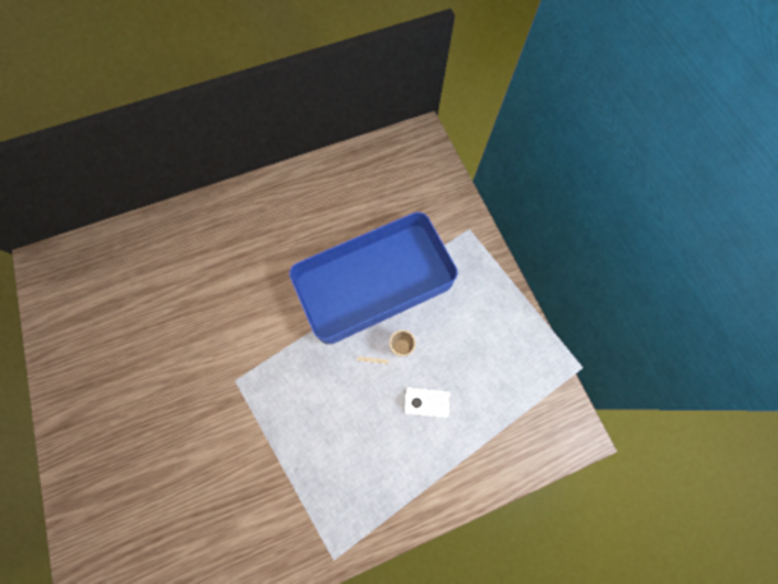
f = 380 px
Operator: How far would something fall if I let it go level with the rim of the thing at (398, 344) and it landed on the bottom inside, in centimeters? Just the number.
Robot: 4.8
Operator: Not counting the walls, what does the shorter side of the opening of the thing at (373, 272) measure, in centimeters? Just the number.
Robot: 16.0
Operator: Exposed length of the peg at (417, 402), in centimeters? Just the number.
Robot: 2.2
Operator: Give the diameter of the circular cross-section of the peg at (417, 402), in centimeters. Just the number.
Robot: 2.2
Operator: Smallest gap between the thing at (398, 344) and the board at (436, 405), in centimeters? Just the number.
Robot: 5.9
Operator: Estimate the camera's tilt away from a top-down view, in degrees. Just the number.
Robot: 17
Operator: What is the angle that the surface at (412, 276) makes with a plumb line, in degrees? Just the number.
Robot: 90
